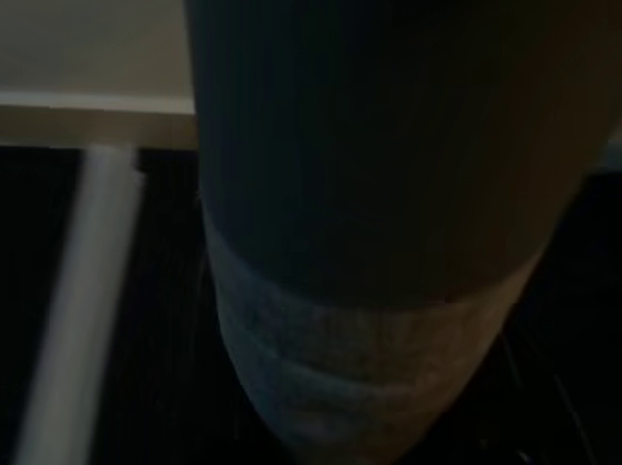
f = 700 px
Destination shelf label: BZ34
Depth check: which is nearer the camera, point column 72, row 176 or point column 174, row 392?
Point column 174, row 392.
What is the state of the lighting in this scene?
Dim
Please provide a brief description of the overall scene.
A large, dark, rounded form that narrows towards the bottom fills the centre of the view, with a paler, textured section at its lower end. To the left, a pale grey bar extends across a black surface towards a light wall with a baseboard. The image is dim and somewhat blurred.
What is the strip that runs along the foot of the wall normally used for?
Covering the wall-floor joint
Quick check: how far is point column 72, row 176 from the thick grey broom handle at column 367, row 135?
80.6 centimetres.
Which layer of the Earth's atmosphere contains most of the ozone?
The stratosphere contains most of the ozone in the Earth's atmosphere.
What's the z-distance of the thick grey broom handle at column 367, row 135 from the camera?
4.7 centimetres.
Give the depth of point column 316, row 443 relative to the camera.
6.6 centimetres.
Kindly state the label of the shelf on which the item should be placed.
BZ34
